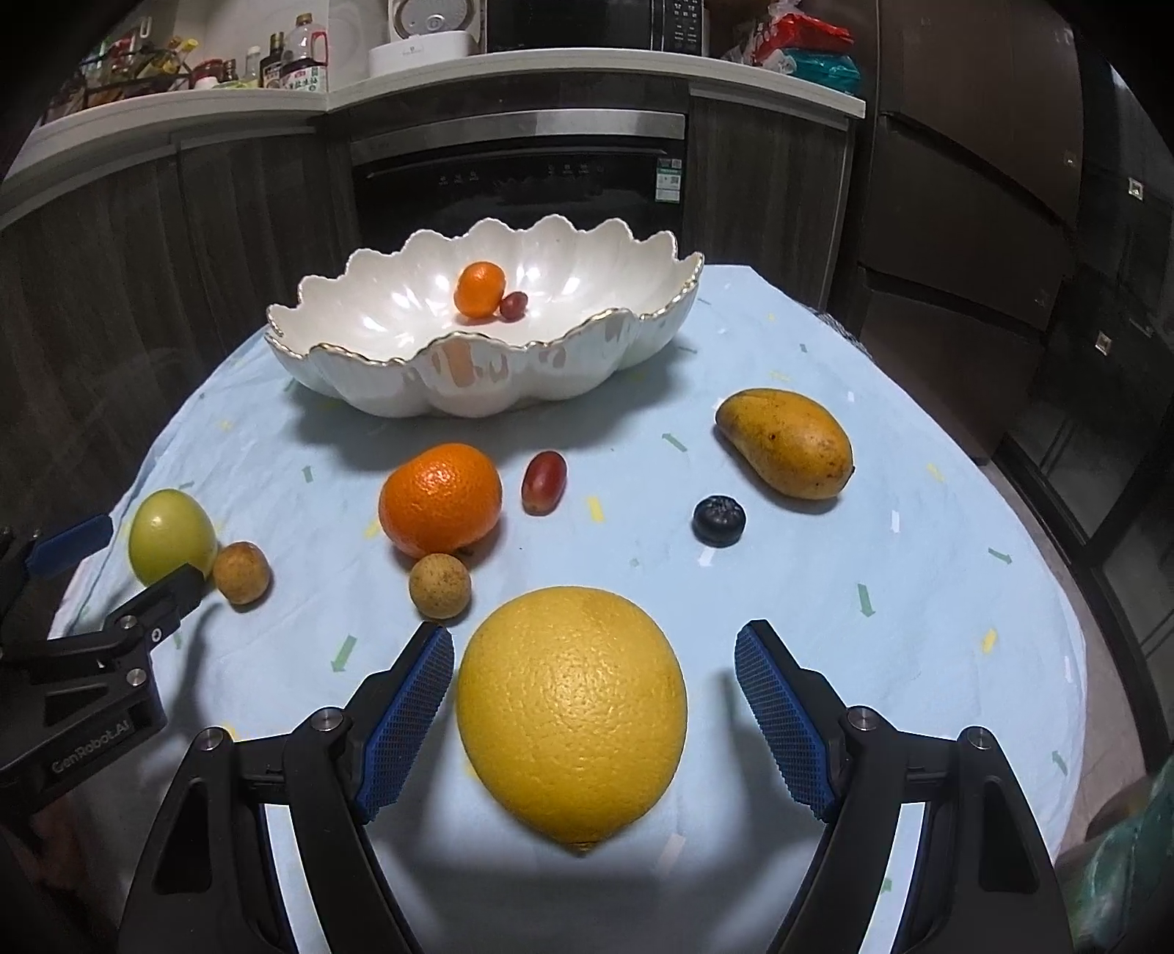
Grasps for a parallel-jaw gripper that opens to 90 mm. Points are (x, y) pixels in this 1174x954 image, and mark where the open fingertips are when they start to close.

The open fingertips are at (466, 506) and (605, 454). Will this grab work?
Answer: Yes

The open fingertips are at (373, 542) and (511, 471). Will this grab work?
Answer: No

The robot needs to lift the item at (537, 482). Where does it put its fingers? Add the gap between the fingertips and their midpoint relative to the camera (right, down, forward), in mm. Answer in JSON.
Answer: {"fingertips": [[503, 483], [590, 490]], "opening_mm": 38, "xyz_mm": [-20, -8, 192]}

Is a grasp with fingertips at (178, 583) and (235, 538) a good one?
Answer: No

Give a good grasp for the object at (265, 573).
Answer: [[225, 649], [274, 525]]

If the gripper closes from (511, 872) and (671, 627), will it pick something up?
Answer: Yes

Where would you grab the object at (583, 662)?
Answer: [[429, 746], [715, 708]]

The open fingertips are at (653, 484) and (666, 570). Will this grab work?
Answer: No

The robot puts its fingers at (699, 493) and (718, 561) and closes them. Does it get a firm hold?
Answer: Yes

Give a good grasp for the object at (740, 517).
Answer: [[668, 525], [765, 522]]

